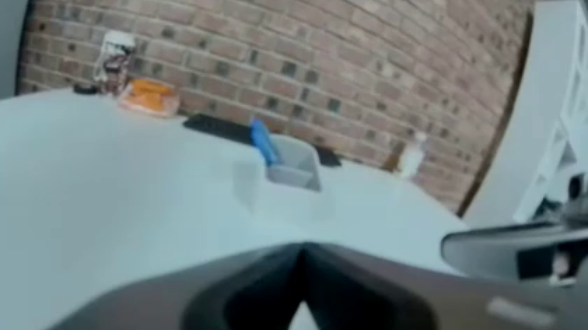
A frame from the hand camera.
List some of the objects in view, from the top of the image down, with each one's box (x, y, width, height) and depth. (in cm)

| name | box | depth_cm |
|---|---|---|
| black keyboard | [183, 113, 159, 55] | 53.6 |
| white bottle | [396, 131, 31, 48] | 69.6 |

